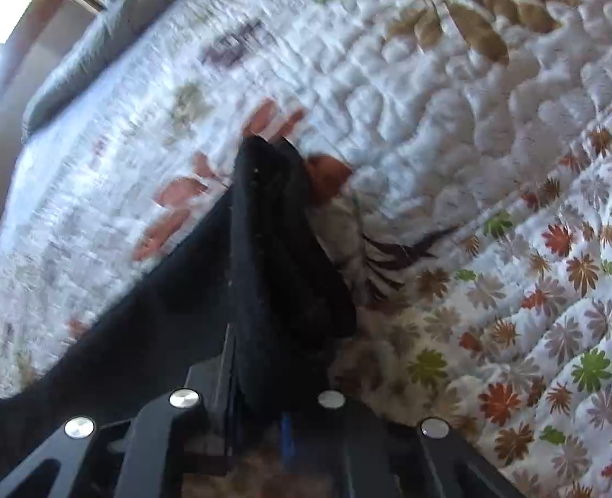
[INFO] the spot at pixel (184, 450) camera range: 2.5 in
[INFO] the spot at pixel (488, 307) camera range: 3.7 in
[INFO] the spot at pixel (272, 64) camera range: 8.6 in
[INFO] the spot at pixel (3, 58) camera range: 46.7 in
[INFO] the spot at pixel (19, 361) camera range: 12.7 in
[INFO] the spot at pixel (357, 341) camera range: 4.6 in
